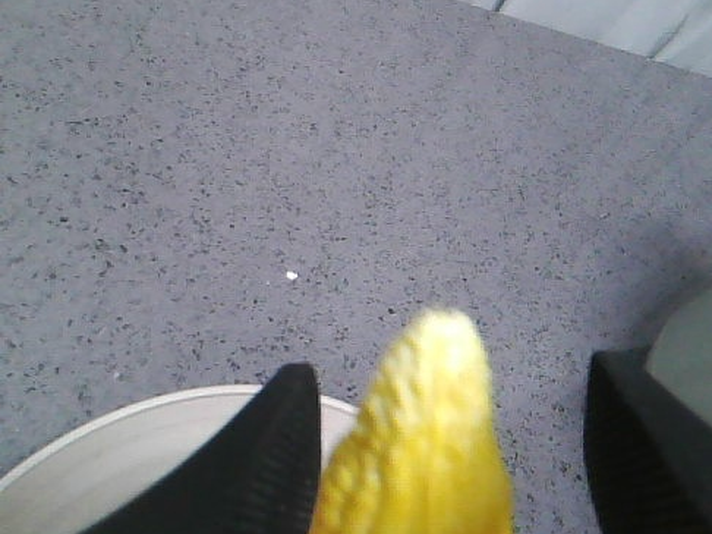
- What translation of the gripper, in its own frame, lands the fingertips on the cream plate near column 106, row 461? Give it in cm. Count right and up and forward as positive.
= -10.4, -7.8, 8.3
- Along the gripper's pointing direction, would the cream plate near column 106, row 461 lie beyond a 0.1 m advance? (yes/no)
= No
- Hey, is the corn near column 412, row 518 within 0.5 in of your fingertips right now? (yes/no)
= No
